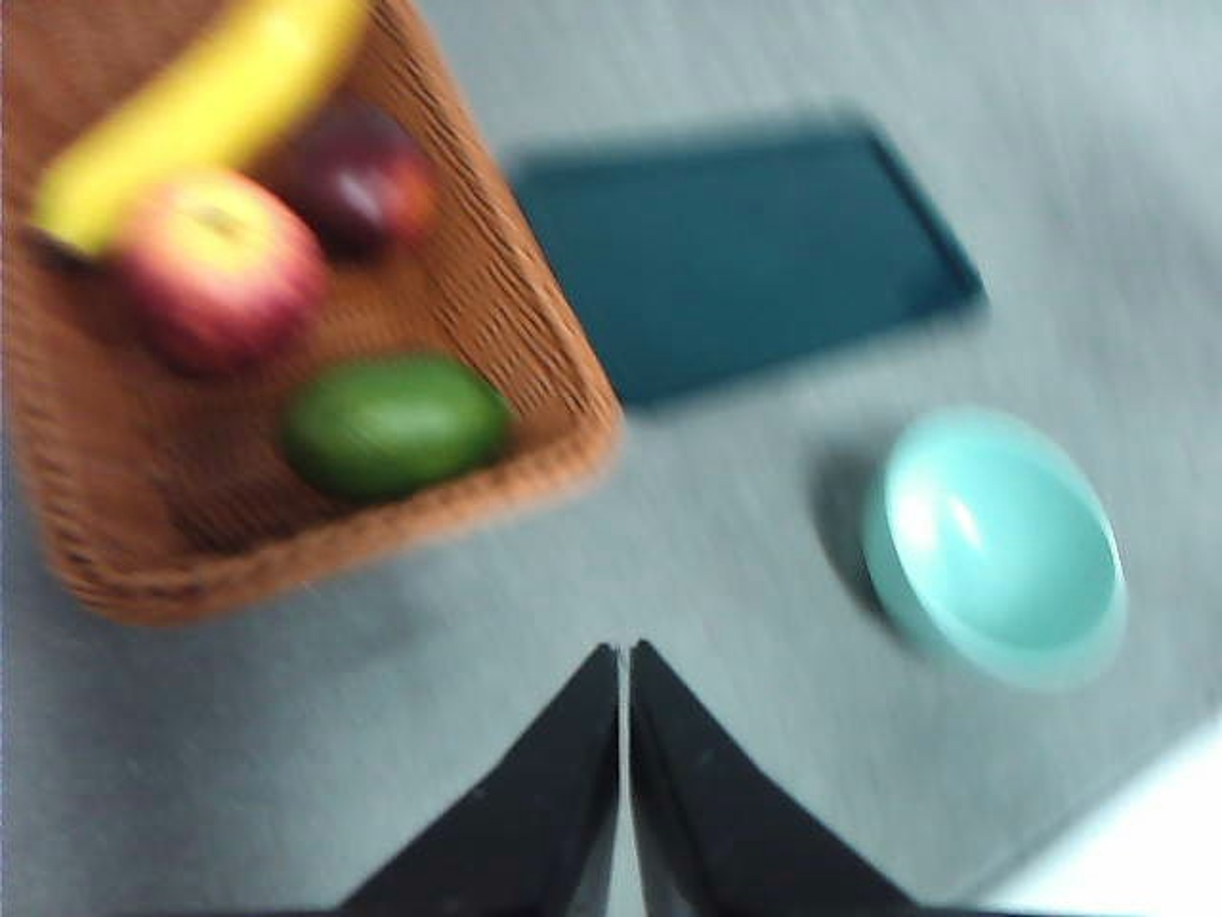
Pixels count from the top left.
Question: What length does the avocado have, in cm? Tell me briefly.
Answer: Around 8.2 cm long.

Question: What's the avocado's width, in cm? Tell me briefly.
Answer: Probably around 5.4 cm.

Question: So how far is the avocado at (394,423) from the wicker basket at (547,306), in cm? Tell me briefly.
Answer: It comes to 8.4 cm.

